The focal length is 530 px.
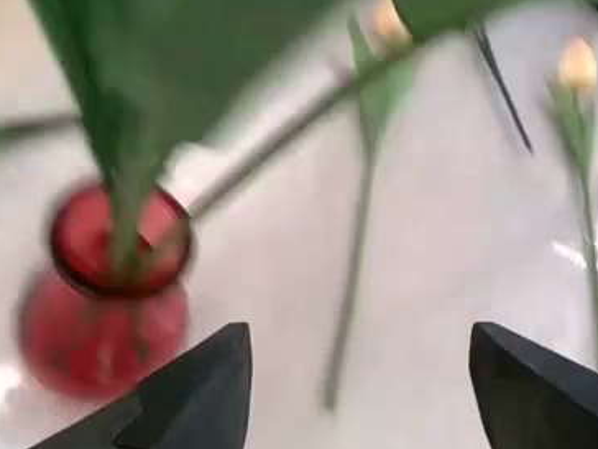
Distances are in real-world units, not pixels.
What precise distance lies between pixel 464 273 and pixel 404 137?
113mm

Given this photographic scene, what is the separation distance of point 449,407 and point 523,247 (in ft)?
0.501

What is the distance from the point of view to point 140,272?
0.161 m

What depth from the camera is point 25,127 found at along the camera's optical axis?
283 millimetres

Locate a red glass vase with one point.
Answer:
(99, 298)

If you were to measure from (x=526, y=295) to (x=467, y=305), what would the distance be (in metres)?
0.058

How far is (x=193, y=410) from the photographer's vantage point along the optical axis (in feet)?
0.229

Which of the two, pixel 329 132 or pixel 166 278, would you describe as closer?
pixel 166 278

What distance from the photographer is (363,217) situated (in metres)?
0.349

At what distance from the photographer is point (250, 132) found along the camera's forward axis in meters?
0.345

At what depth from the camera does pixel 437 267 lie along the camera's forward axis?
1.164 ft

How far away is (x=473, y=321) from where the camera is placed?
1.133ft

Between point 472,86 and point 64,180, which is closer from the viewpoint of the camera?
point 64,180

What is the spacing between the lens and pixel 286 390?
27.2 cm

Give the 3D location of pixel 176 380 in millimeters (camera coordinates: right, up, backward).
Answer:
(-18, -23, -78)

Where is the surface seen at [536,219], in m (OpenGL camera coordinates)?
(0.190, 0.004, -0.421)

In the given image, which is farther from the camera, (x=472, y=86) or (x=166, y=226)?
(x=472, y=86)

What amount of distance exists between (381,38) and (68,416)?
0.348 meters
